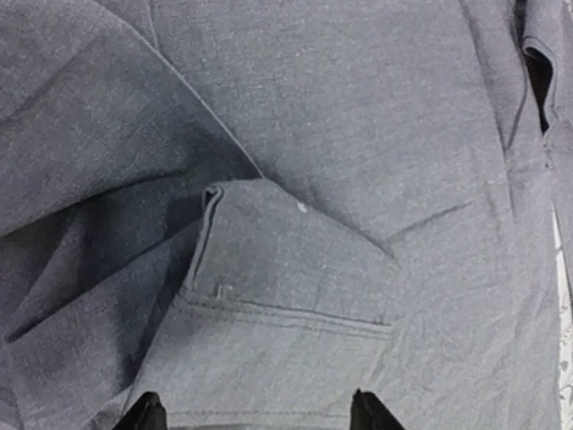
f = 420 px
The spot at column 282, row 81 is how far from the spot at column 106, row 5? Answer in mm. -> approx. 77mm
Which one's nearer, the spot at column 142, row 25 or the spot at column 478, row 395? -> the spot at column 142, row 25
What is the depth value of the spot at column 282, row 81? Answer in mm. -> approx. 165mm
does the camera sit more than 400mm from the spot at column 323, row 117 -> no
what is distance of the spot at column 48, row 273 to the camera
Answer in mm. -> approx. 117mm
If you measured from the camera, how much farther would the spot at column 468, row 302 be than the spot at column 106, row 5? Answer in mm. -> approx. 100mm
